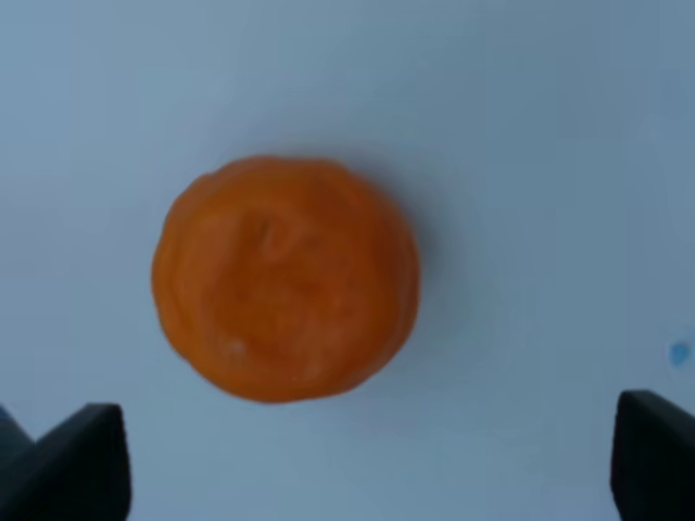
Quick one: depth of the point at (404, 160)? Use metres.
0.205 m.
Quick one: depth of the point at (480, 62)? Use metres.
0.197 m.
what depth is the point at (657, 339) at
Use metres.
0.216 m.
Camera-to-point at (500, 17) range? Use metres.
0.193 m.
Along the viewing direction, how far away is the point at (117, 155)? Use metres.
0.211 m.
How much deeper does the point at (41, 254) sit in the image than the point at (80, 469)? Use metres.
0.119 m.
